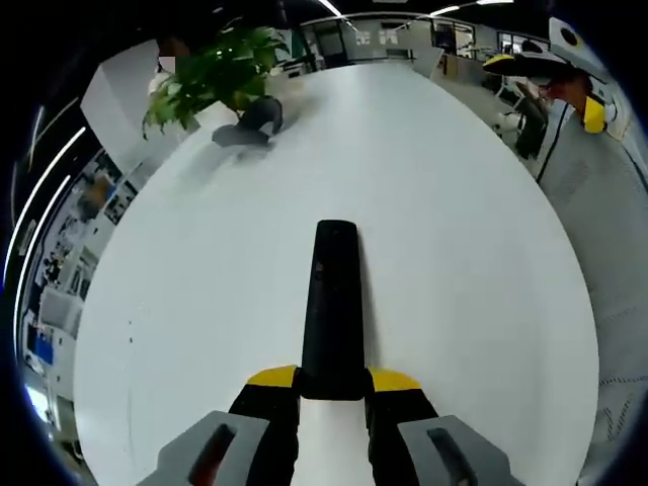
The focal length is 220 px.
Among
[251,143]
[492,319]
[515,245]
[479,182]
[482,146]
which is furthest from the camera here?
[251,143]

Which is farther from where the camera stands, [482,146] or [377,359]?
[482,146]

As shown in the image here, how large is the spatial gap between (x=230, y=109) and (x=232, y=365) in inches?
19.25

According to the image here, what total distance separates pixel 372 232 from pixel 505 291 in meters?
0.135

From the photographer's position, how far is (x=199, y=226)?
27.2cm

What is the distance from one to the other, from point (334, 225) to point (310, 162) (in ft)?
0.517

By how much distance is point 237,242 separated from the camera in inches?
9.12

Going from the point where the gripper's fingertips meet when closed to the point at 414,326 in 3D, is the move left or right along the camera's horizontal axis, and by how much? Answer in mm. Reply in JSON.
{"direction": "right", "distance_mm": 61}

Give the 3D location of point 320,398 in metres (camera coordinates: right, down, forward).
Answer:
(-0.008, 0.072, 0.097)

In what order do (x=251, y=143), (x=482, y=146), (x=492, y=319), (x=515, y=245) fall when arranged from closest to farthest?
(x=492, y=319) → (x=515, y=245) → (x=482, y=146) → (x=251, y=143)

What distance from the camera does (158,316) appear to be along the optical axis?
20.4cm

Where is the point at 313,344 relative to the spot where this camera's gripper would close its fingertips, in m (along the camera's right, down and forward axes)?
(-0.010, -0.003, -0.009)

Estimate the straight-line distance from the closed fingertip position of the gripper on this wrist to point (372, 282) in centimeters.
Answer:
6.6

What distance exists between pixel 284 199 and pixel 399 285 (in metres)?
0.171

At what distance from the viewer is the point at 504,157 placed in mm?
221

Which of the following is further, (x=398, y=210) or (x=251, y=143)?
(x=251, y=143)

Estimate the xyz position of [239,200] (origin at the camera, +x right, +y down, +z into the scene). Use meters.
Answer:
(-0.138, -0.086, 0.276)

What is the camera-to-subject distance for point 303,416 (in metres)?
0.126

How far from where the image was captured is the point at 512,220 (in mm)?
169

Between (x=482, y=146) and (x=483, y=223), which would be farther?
(x=482, y=146)

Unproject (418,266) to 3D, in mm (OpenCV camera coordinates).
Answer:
(69, 5, 169)

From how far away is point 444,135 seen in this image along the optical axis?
0.268 meters

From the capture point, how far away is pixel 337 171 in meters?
0.258

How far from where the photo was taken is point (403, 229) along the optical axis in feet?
0.629

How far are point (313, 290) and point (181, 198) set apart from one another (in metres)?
0.399

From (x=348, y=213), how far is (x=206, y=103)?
1.400 feet

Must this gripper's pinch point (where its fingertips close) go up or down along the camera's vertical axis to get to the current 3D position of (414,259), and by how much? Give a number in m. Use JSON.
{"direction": "up", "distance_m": 0.052}
